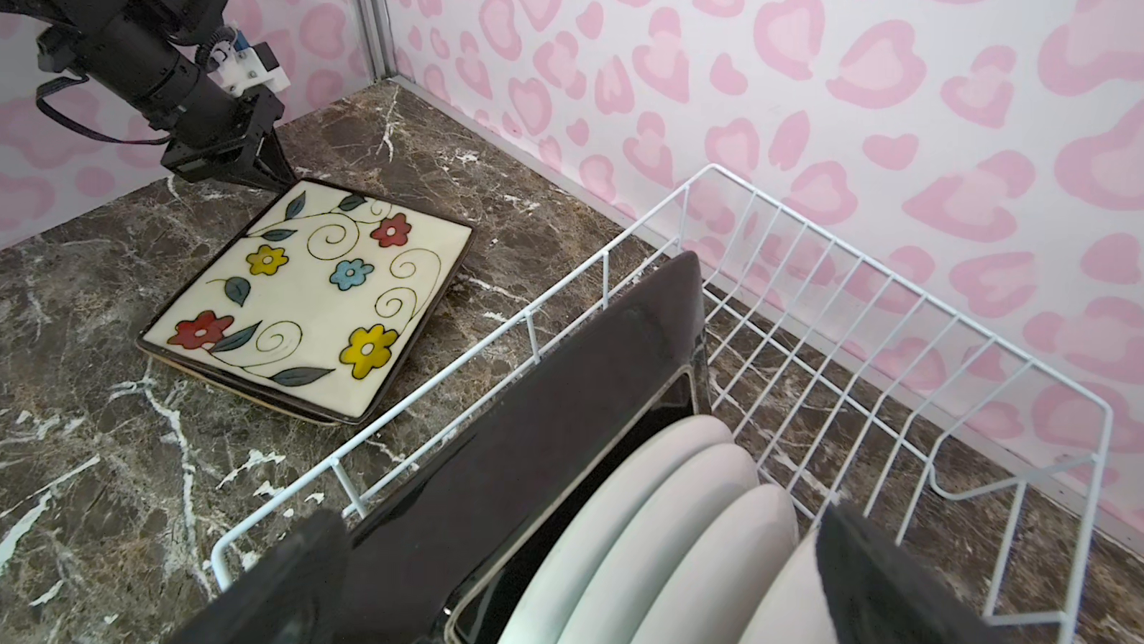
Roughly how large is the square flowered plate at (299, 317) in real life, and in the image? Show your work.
True span ≈ 21.5 cm
Edges: (244, 395), (361, 193)
Span in the image = √((361 - 244)² + (395 - 193)²) = 233 px
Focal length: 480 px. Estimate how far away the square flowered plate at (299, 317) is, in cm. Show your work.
Distance = focal length × true span / span in the image = 480 × 21.5 / 233 = 44.3 cm
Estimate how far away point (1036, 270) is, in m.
0.37
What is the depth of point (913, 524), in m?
0.38
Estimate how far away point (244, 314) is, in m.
0.41
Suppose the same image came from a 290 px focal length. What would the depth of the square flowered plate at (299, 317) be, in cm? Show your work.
Distance = focal length × true span / span in the image = 290 × 21.5 / 233 = 26.8 cm
